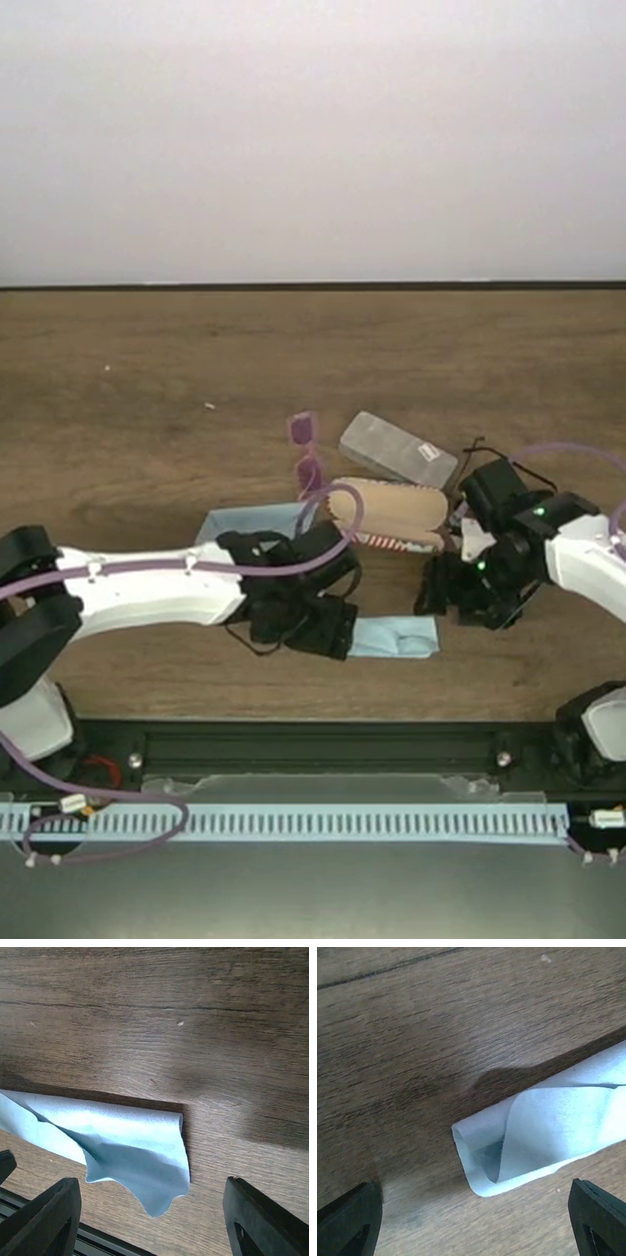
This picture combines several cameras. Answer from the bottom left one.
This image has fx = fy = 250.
how far ahead along the gripper direction is the cloth @ (110, 1140)
Round it.
-> 5 cm
How far left or right should I steer the arm to line up with the cloth @ (110, 1140)?
(1) right 2 cm (2) left 2 cm
-> (2) left 2 cm
